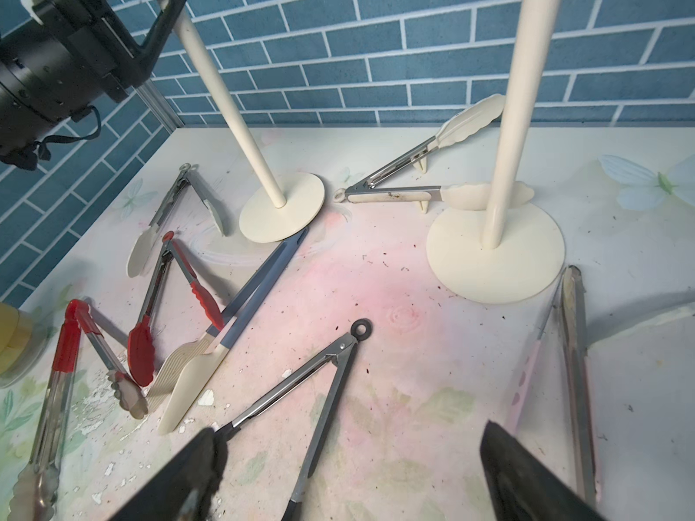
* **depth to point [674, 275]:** 28.1 centimetres
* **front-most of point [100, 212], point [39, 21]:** point [39, 21]
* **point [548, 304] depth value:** 29.6 centimetres
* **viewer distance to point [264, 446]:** 29.3 centimetres
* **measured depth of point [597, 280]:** 29.7 centimetres
